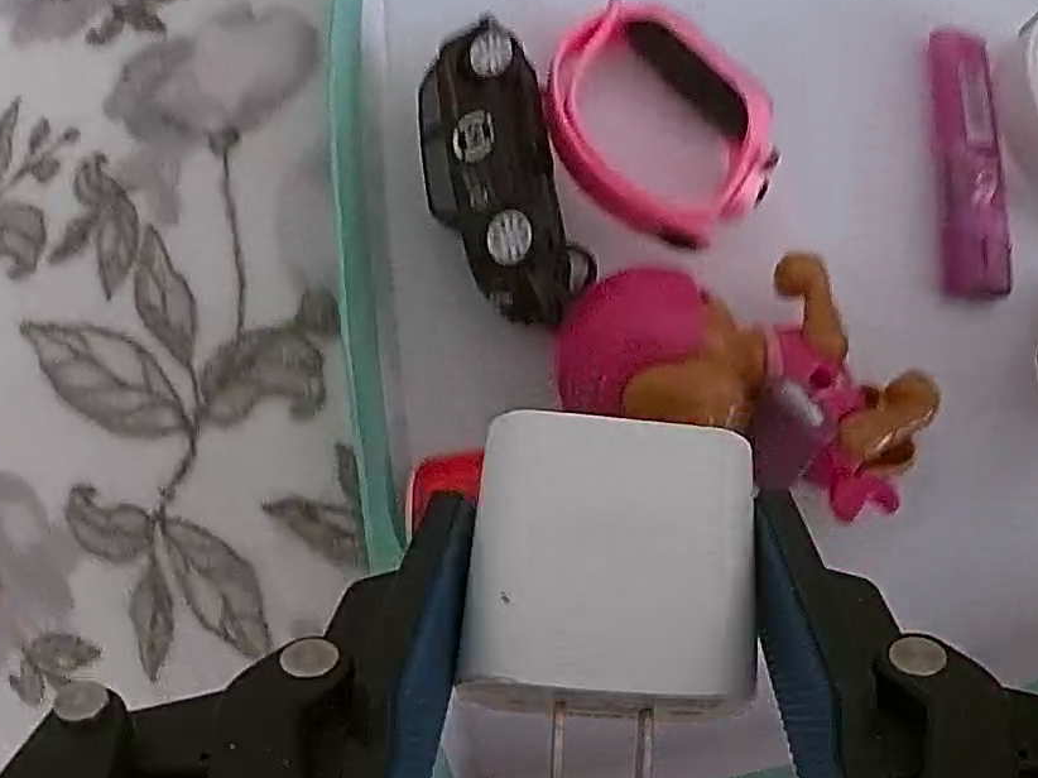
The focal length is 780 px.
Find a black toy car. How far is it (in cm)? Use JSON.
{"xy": [490, 178], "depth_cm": 16.0}
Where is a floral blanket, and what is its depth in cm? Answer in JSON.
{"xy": [48, 446], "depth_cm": 17.0}
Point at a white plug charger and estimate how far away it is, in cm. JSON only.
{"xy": [609, 582], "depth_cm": 9.7}
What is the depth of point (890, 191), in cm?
19.9
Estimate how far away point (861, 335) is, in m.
0.19
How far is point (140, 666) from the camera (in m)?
0.16
